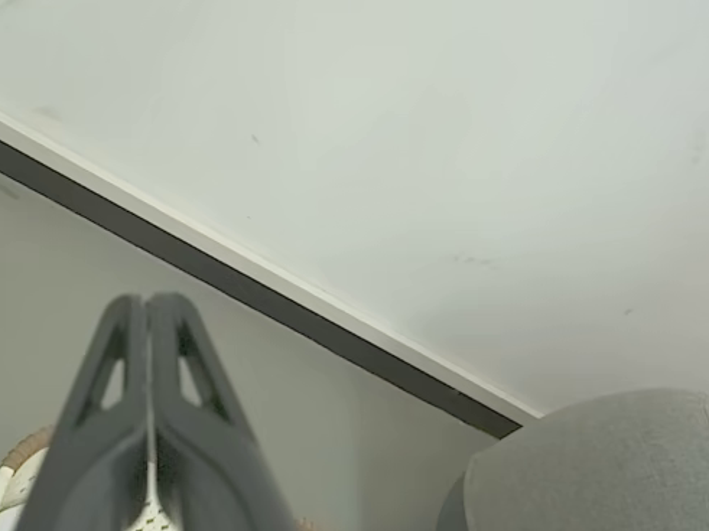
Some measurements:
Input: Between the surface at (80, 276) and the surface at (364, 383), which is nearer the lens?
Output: The surface at (80, 276).
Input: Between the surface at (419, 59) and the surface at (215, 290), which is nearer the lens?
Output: The surface at (419, 59).
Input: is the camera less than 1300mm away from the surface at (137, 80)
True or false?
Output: True.
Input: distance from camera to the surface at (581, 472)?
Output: 670mm.
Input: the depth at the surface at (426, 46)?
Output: 697mm.
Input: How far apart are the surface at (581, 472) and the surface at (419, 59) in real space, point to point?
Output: 388mm.
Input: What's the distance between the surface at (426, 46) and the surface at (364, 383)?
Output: 439mm.
